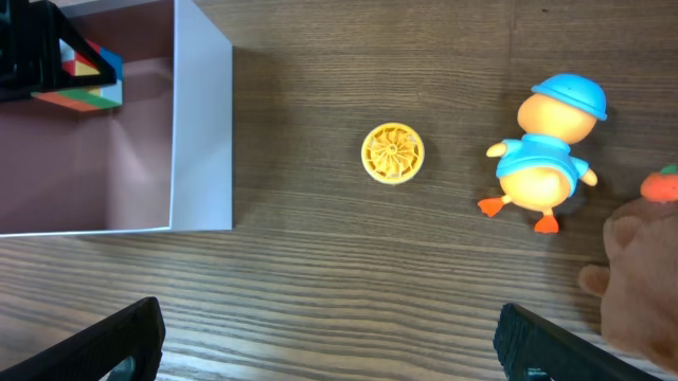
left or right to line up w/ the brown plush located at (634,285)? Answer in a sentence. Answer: The brown plush located at (634,285) lies to the gripper's right.
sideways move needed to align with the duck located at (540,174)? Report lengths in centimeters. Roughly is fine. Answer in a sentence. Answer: The side offset from the fingertips to the duck located at (540,174) works out to 14 centimeters to the right.
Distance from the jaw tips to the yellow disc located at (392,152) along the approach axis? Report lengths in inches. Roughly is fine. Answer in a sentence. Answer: Counting only the direction the gripper points, the yellow disc located at (392,152) is ahead of the jaw tips by 8 inches.
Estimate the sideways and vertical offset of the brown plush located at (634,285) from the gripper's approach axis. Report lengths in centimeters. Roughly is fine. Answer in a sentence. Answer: Aligning the claw with the brown plush located at (634,285) in gripper coordinates takes 20 centimeters to the right and 8 centimeters down.
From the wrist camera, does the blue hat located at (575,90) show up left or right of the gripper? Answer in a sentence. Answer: In the photo, the blue hat located at (575,90) is found to the right of the gripper.
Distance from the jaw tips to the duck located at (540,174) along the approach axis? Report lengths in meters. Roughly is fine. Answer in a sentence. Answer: The approach depth from the fingertips to the duck located at (540,174) is about 0.15 meters.
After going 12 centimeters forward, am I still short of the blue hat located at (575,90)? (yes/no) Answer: yes
